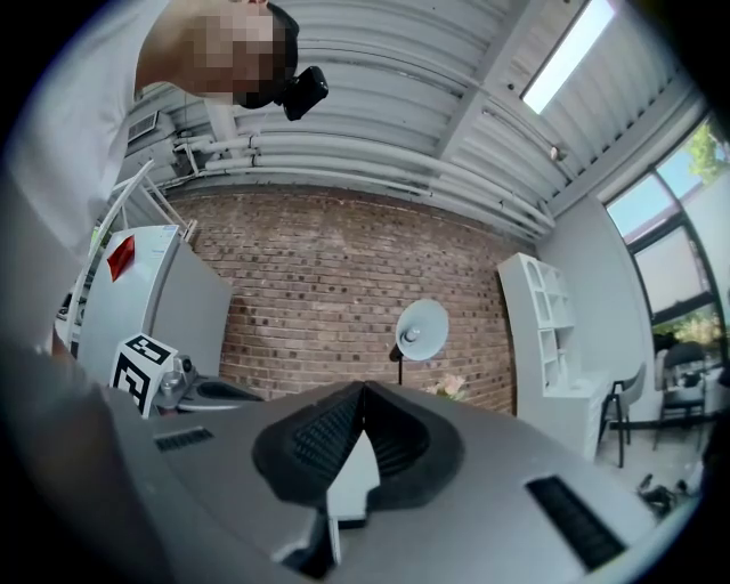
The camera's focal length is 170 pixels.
distance from pixel x=449, y=151 to pixel x=459, y=321?
1. 1450 millimeters
2. 2580 millimeters
3. 815 millimeters
4. 4592 millimeters
Answer:
1
If I drew a straight line from pixel x=219, y=405 to pixel x=313, y=257, how long would it be?
1. 628 millimeters
2. 1075 millimeters
Answer:
2
Pixel x=459, y=321 or pixel x=308, y=388, which one's closer?
1. pixel x=459, y=321
2. pixel x=308, y=388
Answer:
2
Give the depth of pixel x=297, y=227 relative to the camera.
1. 1196 millimeters
2. 4568 millimeters
3. 2338 millimeters
Answer:
1
Estimate depth: pixel x=219, y=405.
1. 266 millimeters
2. 908 millimeters
3. 492 millimeters
4. 144 millimeters
Answer:
4
Depth of pixel x=372, y=326 from the viewer?
1. 1057 millimeters
2. 1728 millimeters
3. 647 millimeters
4. 2824 millimeters
Answer:
1
